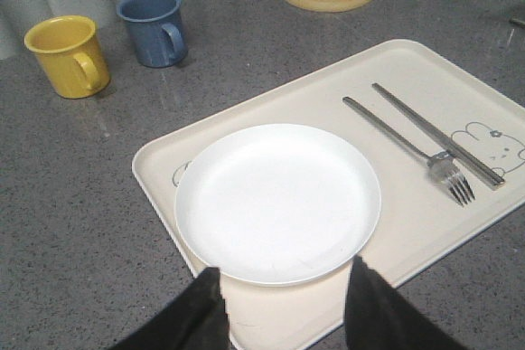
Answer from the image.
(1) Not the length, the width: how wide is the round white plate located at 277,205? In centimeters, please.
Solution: roughly 18.1 cm
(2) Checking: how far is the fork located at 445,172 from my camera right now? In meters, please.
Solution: roughly 0.410 m
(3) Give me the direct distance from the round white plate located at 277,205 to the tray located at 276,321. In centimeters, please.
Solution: roughly 11.1 cm
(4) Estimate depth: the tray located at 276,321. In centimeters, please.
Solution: roughly 33.8 cm
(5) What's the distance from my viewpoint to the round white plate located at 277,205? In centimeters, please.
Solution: roughly 40.7 cm
